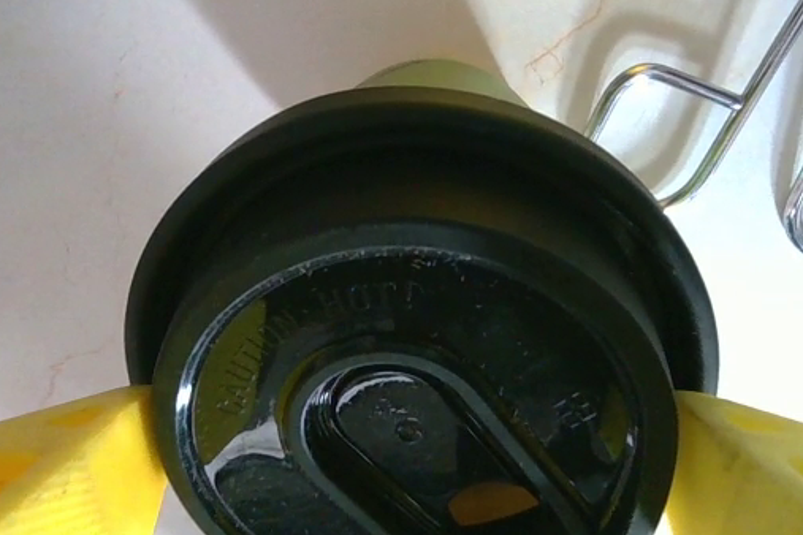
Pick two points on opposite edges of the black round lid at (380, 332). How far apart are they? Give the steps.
Physical size ≈ 8.6 cm
Edge pixels: (127, 332), (713, 332)
Size in pixels = 713 − 127 = 586 px
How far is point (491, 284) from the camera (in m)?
0.077
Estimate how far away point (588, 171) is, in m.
0.081
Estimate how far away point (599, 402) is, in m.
0.081
